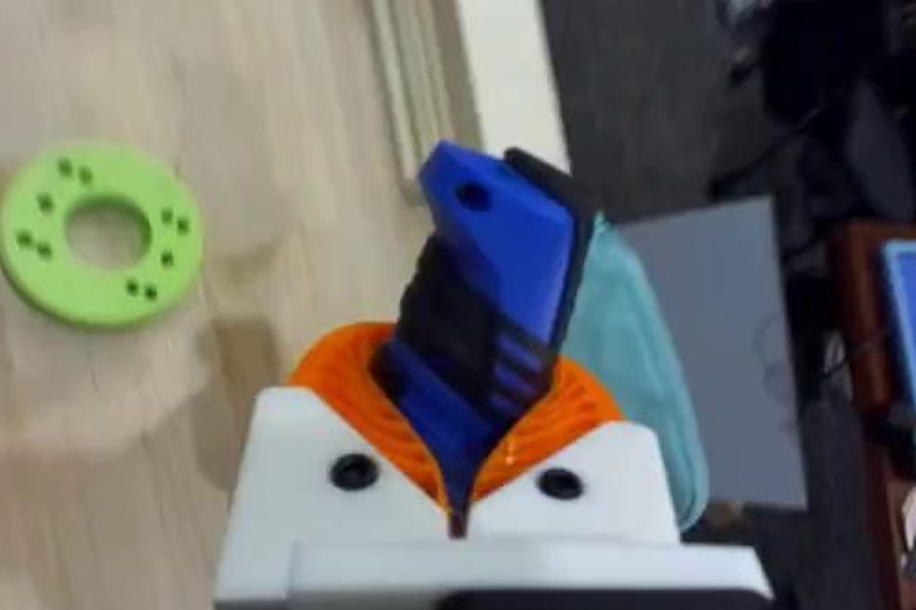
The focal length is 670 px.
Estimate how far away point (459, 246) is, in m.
0.159
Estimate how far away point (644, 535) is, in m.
0.124
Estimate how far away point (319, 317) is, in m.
0.398
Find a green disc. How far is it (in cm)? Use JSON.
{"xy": [83, 174], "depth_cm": 31.3}
